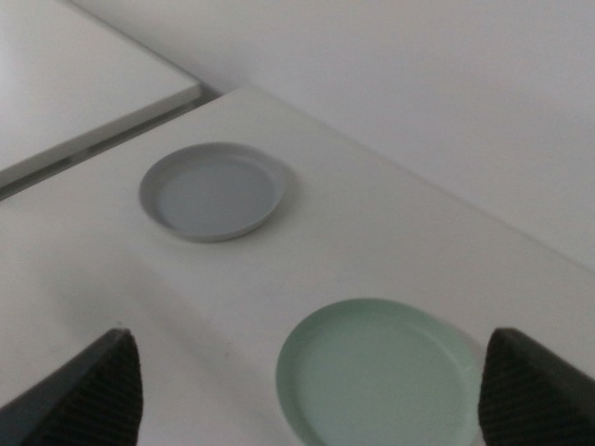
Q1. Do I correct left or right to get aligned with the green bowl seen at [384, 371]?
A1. Pretty sure it's right.

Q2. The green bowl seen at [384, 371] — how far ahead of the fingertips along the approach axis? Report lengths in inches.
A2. Around 13.8 inches to go.

